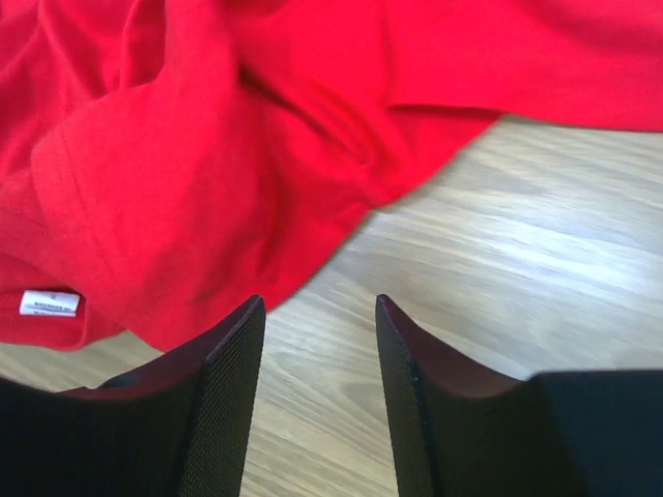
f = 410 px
Work out how far point column 574, row 34 is from the camera's viewpoint. Use meters.
Answer: 0.192 meters.
Is it point column 78, row 334 or point column 561, row 151 that's closer to the camera?
Answer: Point column 561, row 151.
Point column 209, row 305: more than 0.18 meters from the lens or not?
Answer: Yep.
How far away from the viewer does point column 211, row 98 sit? Use meters.
Answer: 0.204 meters.
For the log: distance between point column 561, row 151 and point column 209, row 305? Use meters.
Answer: 0.201 meters.
Along the viewing direction, how far away is point column 459, row 326? Use meters.
Answer: 0.214 meters.
Depth reading at point column 313, row 98? Use meters.
Answer: 0.216 meters.
